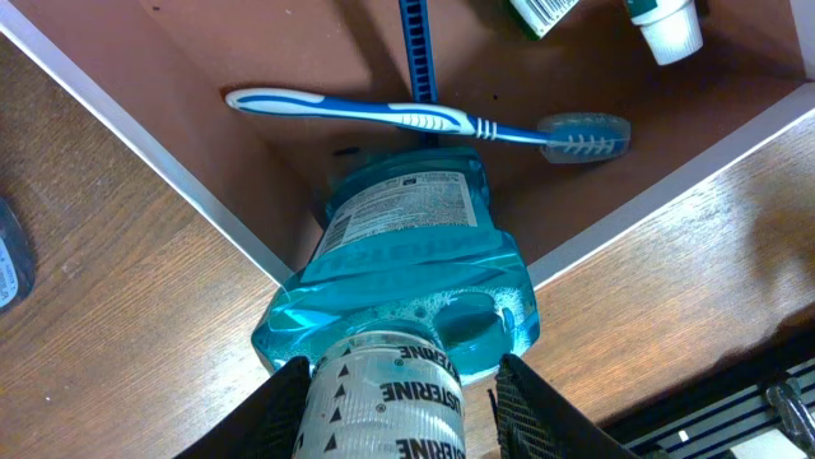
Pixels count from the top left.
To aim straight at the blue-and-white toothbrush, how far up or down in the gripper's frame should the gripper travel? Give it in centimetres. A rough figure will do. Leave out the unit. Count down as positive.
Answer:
-3
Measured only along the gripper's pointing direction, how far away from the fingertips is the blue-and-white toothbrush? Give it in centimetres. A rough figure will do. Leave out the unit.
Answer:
11
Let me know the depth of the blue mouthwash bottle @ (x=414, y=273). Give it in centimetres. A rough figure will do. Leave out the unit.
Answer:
11
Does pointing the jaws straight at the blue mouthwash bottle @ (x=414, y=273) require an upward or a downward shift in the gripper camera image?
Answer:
up
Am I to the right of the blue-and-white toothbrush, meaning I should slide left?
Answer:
no
